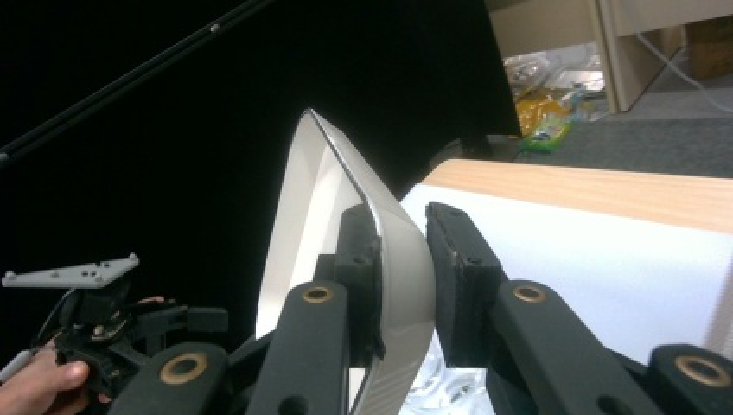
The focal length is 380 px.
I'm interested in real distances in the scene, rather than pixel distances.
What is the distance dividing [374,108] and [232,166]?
559 millimetres

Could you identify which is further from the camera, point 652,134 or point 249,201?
point 652,134

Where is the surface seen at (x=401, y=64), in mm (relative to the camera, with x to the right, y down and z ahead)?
(135, -536, 1407)

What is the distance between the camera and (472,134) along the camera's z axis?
1.61 meters

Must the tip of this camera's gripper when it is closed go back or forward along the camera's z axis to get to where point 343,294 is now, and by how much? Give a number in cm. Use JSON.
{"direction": "back", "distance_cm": 4.4}

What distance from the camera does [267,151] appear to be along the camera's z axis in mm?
1206

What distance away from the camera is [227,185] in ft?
3.82

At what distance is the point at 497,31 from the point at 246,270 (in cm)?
145.3

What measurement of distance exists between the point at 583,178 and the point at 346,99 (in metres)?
0.98

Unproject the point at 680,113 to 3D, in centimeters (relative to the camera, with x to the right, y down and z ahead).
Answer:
(115.9, -34.9, 137.5)

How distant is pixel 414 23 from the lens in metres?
1.38

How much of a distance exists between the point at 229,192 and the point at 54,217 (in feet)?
1.43

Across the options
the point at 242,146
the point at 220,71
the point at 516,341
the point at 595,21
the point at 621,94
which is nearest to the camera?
the point at 516,341

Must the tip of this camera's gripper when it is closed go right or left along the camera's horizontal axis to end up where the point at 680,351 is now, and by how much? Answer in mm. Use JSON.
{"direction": "right", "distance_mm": 38}

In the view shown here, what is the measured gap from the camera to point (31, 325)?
931 millimetres

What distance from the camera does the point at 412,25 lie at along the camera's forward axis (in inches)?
54.64

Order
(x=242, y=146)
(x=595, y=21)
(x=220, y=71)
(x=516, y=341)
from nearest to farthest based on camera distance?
1. (x=516, y=341)
2. (x=220, y=71)
3. (x=242, y=146)
4. (x=595, y=21)

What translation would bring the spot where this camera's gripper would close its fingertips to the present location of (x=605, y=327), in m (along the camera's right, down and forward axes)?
(0.189, 0.092, 0.195)

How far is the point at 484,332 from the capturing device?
0.08 metres

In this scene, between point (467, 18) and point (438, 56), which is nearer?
point (467, 18)

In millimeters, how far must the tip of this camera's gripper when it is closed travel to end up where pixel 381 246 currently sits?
28

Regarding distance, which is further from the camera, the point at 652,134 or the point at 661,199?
the point at 652,134

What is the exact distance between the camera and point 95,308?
12.73 inches

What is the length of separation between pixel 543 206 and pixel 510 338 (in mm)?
424

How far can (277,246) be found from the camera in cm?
24.5

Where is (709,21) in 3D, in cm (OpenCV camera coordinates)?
(123.3, -66.9, 134.6)

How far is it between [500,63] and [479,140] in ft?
1.21
